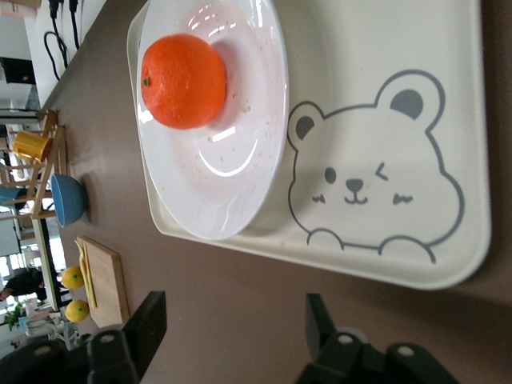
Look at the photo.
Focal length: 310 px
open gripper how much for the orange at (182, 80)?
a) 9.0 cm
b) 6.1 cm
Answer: b
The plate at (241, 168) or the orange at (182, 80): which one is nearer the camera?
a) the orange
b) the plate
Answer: a
